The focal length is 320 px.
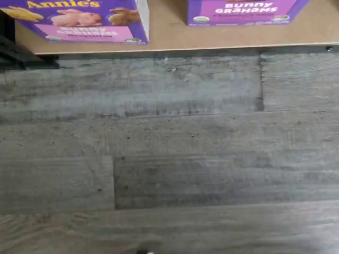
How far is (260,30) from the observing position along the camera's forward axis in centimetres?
43.6

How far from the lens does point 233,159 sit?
1.636 ft

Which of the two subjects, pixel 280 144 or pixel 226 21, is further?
pixel 280 144

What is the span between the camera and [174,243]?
1.630 ft

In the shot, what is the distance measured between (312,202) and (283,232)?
6.4 centimetres

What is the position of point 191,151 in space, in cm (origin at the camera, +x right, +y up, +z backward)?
(2.8, -3.1, -50.2)

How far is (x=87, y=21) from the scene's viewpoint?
1.128ft

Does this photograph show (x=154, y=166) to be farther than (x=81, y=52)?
Yes

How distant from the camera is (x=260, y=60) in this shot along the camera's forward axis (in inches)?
19.88

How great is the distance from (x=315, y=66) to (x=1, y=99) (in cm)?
49.9

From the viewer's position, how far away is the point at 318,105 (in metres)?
0.498

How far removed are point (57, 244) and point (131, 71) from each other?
29.7 cm

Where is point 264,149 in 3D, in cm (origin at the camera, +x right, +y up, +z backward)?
(14.1, -2.7, -49.7)

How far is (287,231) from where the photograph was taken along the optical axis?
1.610 ft

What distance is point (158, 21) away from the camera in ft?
1.447

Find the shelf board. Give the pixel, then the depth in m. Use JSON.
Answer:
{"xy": [175, 31], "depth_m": 0.440}

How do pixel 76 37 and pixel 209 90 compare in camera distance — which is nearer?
pixel 76 37

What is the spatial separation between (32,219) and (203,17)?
398 millimetres
